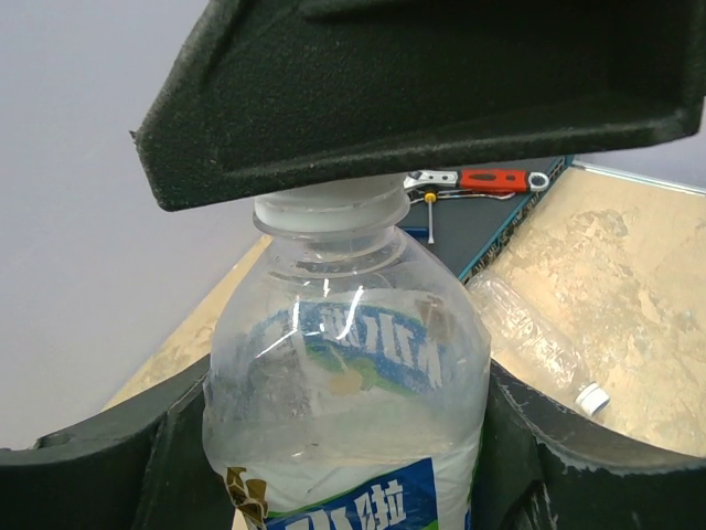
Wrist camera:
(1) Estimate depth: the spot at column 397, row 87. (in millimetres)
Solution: 70
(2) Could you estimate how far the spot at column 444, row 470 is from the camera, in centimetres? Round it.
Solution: 9
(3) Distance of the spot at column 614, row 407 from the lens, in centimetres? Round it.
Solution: 51
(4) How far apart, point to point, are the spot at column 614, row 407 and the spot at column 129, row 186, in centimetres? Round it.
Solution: 66
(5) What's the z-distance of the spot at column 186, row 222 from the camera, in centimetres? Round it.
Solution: 73
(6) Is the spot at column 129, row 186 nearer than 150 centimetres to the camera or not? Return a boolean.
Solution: True
